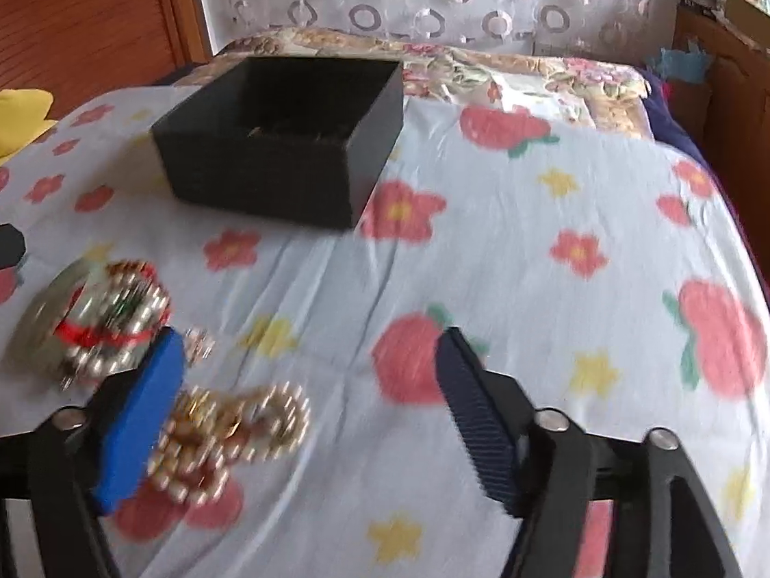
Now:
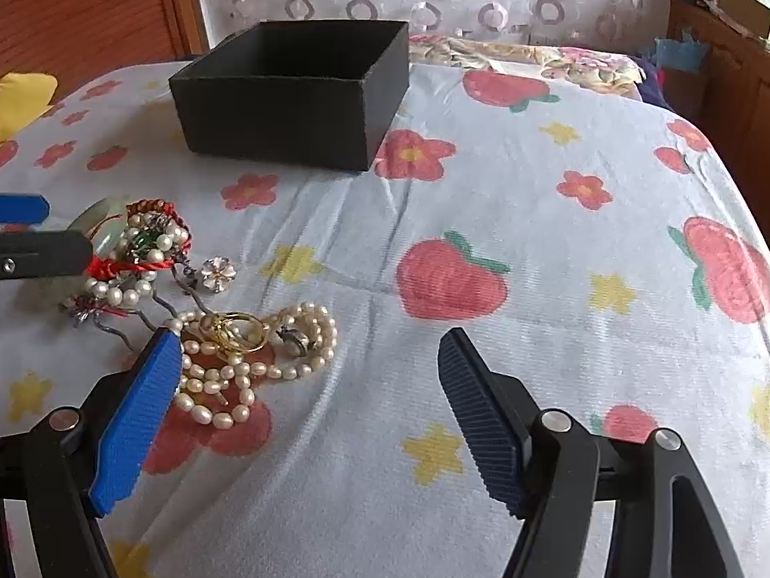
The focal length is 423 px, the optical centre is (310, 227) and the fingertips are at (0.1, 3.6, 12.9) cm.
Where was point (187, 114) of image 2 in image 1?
[168, 164]
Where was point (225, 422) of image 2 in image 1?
[200, 498]
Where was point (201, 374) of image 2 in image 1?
[177, 452]
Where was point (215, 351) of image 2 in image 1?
[191, 430]
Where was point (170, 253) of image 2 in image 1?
[149, 324]
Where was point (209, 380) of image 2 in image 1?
[185, 458]
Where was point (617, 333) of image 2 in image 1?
[595, 419]
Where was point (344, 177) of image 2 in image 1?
[328, 236]
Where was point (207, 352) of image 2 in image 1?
[183, 431]
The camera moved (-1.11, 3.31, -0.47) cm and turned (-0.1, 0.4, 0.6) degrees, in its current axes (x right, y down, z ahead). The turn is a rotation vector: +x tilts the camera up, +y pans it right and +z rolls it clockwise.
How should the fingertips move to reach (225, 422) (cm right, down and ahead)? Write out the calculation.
Same point in image 1: (200, 498)
Lens distortion: too large to triangulate
Depth ≈ 13.4 cm
Right of the camera ≈ -2.9 cm
Down from the camera ≈ 6.8 cm
Offset = (right, down, depth) - fingertips = (-2.9, 6.8, 13.4) - (0.1, 3.6, 12.9) = (-3.0, 3.2, 0.5) cm
Between the fingers? no
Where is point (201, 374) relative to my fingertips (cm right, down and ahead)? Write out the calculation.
Same point in image 1: (177, 452)
Lens distortion: too large to triangulate
Depth ≈ 14.4 cm
Right of the camera ≈ -4.0 cm
Down from the camera ≈ 5.4 cm
Offset = (right, down, depth) - fingertips = (-4.0, 5.4, 14.4) - (0.1, 3.6, 12.9) = (-4.1, 1.8, 1.5) cm
Between the fingers? no
